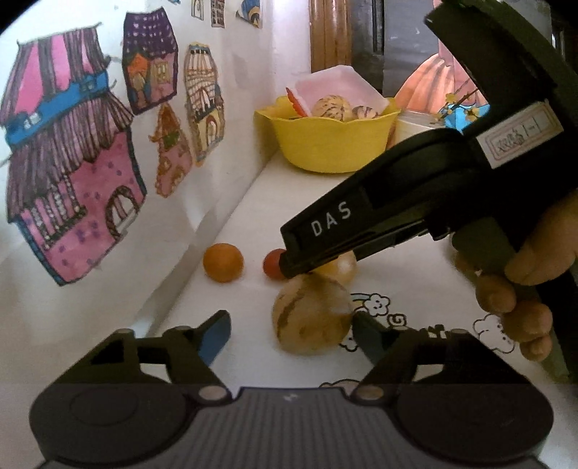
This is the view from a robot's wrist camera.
To pass between the small orange fruit at pixel (223, 262) and the yellow fruit at pixel (343, 268) without going around either, which side of the small orange fruit at pixel (223, 262) should the fingers skim past, left or right? Right
For an observer opposite the camera and looking at it, does the yellow fruit at pixel (343, 268) appear to the right of the small orange fruit at pixel (223, 262)? No
